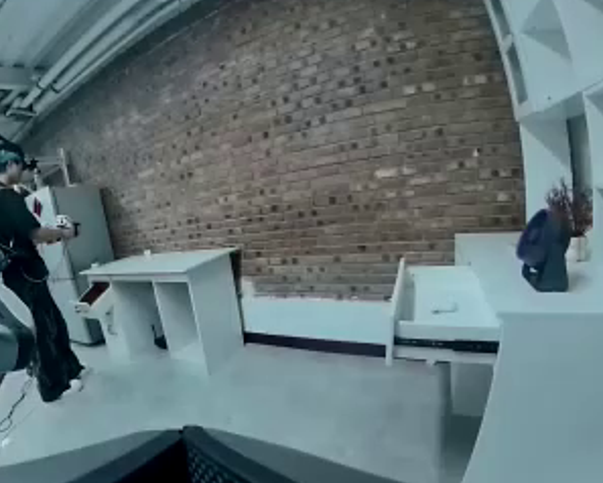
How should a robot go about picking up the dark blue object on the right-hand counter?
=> Approach it slowly, grip it gently and lift it straight up, keeping clear of the plant behind it.
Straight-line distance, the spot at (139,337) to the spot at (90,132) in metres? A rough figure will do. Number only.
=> 2.1
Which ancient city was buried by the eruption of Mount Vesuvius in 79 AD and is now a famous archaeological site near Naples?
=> Pompeii was buried by the eruption of Mount Vesuvius in 79 AD.
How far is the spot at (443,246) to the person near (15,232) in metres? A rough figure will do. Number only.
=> 2.4
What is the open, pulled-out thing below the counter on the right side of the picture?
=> A white drawer
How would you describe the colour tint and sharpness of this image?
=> The image has a cool bluish tint and looks rather soft and low in detail.
